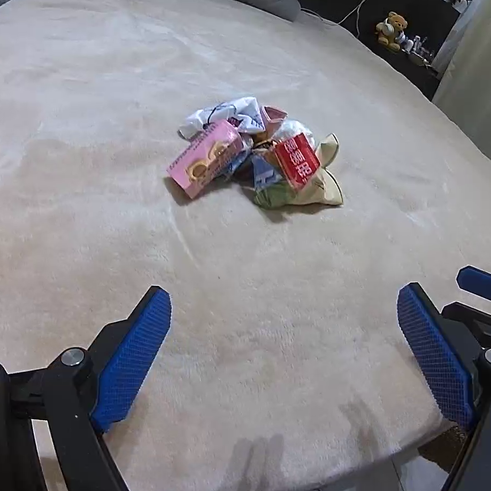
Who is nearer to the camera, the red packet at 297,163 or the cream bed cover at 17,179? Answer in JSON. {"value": "cream bed cover"}
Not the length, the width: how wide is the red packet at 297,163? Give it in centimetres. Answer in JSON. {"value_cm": 3.1}
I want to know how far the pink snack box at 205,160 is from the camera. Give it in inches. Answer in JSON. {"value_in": 9.9}
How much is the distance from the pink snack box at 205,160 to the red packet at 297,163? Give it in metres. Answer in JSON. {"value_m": 0.074}
